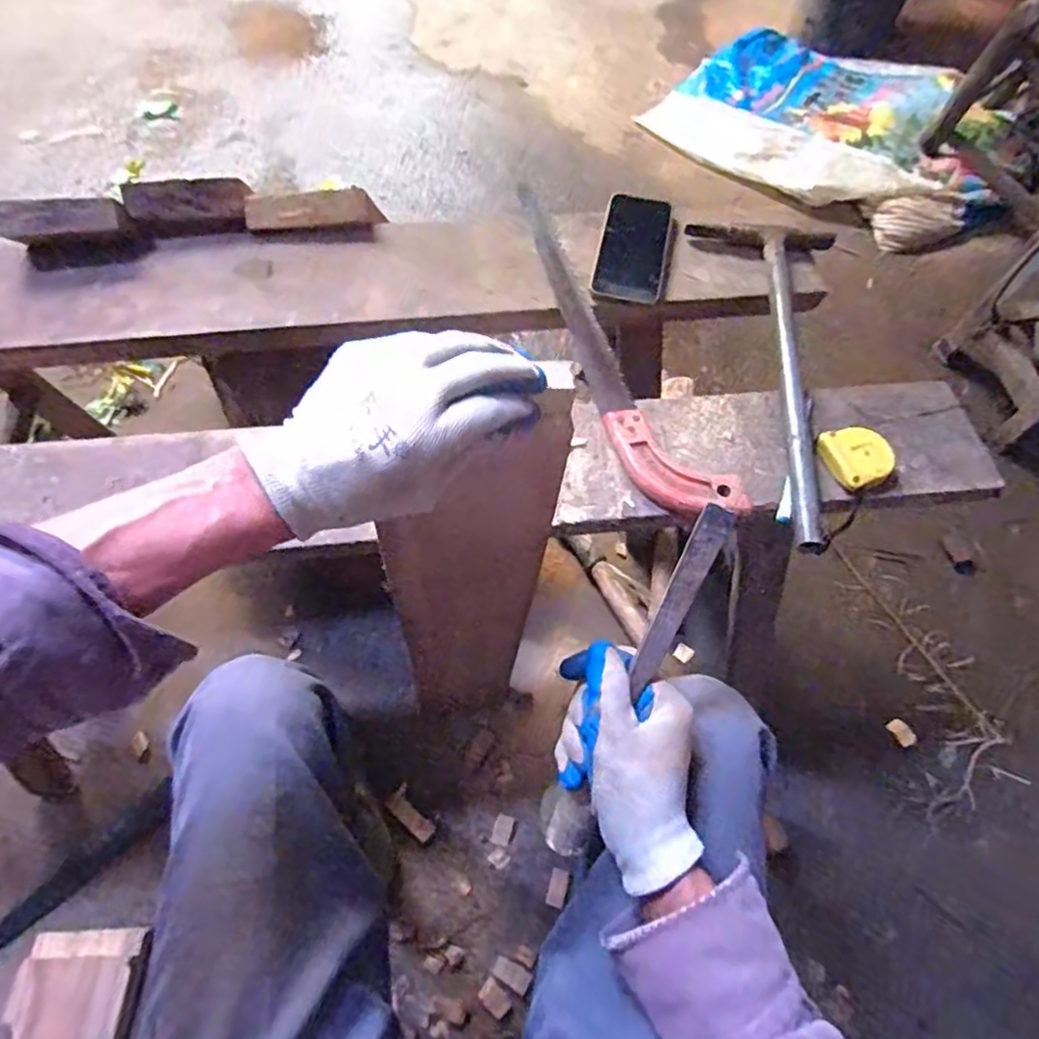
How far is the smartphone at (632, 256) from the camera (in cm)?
70.7
